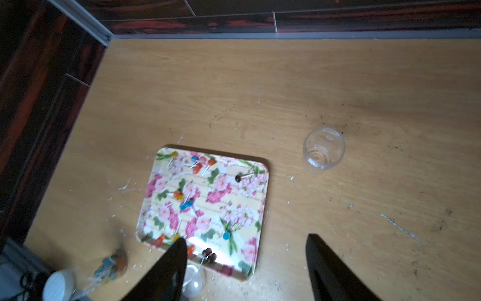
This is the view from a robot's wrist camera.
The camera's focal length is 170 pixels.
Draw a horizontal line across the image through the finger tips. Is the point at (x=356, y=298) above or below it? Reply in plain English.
In the image, the point at (x=356, y=298) is below the finger tips.
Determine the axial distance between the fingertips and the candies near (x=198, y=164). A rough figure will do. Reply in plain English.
Approximately 11 in.
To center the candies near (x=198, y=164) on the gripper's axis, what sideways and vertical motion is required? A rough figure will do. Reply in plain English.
Move 4 in left and 5 in down.
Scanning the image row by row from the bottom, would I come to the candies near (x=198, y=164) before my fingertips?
No.
